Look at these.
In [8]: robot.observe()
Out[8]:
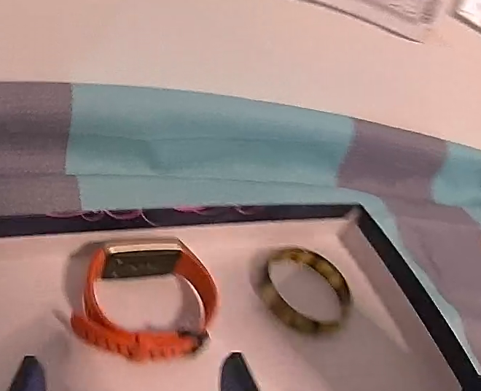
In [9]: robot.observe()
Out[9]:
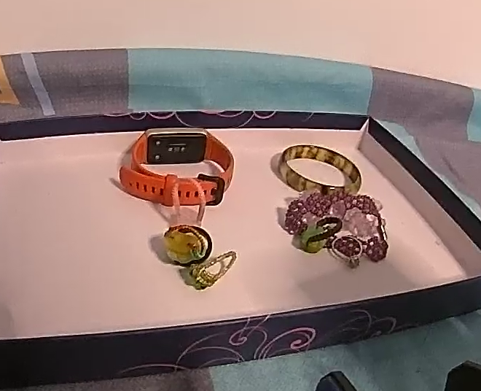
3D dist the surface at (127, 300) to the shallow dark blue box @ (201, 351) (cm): 5.0
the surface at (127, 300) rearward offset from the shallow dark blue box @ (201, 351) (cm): 3.1
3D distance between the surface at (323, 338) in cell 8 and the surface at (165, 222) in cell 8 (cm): 11.3
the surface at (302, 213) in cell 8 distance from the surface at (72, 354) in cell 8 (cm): 17.3
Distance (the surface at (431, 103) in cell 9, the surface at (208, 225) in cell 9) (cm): 37.5
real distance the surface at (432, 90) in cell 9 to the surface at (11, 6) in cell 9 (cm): 45.5
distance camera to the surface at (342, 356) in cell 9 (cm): 19.7
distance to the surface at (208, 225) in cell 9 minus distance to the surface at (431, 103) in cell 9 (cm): -24.4
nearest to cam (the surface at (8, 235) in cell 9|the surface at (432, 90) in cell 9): surface at (8, 235) in cell 9
